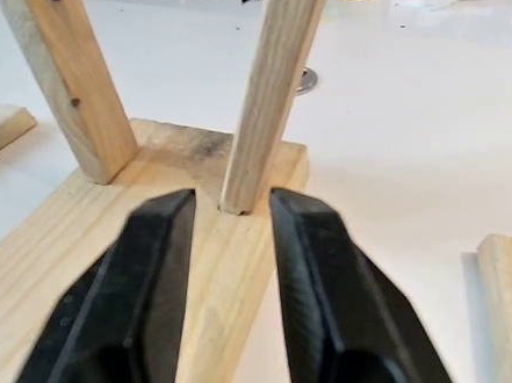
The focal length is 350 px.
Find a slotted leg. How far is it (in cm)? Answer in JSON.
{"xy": [52, 31], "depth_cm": 16.8}
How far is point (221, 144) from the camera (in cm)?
23.0
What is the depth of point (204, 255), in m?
0.167
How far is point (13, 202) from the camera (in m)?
0.247
